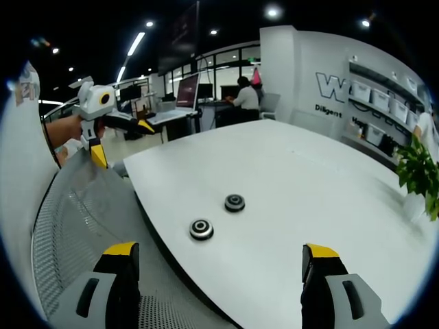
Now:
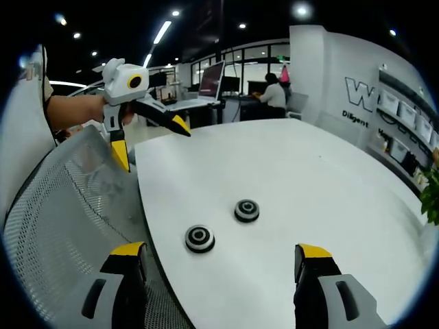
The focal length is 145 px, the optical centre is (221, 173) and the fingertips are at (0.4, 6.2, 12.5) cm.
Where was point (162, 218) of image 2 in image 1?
[163, 215]
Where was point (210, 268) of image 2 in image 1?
[214, 253]
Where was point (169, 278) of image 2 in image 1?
[181, 264]
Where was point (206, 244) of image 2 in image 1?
[207, 232]
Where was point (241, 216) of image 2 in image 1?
[230, 207]
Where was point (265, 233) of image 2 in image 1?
[253, 220]
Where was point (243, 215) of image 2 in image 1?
[232, 206]
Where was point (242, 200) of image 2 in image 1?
[230, 195]
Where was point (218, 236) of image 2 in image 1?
[215, 225]
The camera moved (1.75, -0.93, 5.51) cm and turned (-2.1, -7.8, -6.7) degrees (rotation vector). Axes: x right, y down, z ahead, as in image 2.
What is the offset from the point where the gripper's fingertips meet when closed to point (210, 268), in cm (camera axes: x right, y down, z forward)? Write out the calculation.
Same point in image 1: (214, 253)
Lens distortion: too large to triangulate
Depth by eye ≈ 16.9 cm
Right of the camera ≈ -1.4 cm
Down from the camera ≈ 13.1 cm
From the fingertips = (right, down, depth) - fingertips = (-1.4, 13.1, 16.9) - (0.4, 6.2, 12.5) = (-1.8, 6.9, 4.4) cm
Between the fingers? no
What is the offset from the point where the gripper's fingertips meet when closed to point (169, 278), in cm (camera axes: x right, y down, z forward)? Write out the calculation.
Same point in image 1: (181, 264)
Lens distortion: too large to triangulate
Depth by eye ≈ 14.9 cm
Right of the camera ≈ -7.1 cm
Down from the camera ≈ 14.2 cm
From the fingertips = (right, down, depth) - fingertips = (-7.1, 14.2, 14.9) - (0.4, 6.2, 12.5) = (-7.5, 8.0, 2.4) cm
Between the fingers? no
